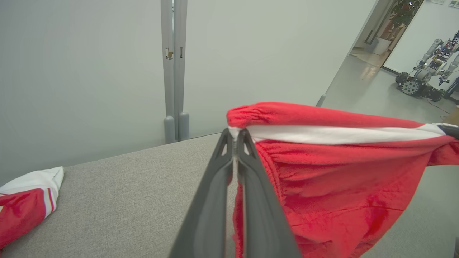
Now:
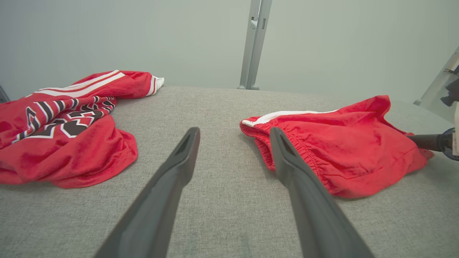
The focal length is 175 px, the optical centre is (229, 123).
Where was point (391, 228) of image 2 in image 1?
out of view
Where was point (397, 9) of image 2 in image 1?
[302, 28]
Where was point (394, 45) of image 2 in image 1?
[301, 57]
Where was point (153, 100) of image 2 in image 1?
[56, 225]
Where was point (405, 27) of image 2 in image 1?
[309, 42]
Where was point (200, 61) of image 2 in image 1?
[111, 101]
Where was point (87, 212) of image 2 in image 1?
out of view
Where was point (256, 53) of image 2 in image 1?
[178, 82]
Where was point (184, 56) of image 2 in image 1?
[87, 99]
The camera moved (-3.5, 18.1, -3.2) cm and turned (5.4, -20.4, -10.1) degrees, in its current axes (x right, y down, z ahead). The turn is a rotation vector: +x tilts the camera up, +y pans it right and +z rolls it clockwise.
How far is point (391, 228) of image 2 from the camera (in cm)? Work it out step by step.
Same point in image 1: out of view, so can't triangulate
Depth ≈ 18.2 cm
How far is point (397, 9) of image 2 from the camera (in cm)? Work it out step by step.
Same point in image 1: (302, 28)
Lens distortion: too large to triangulate
Depth ≈ 63.6 cm
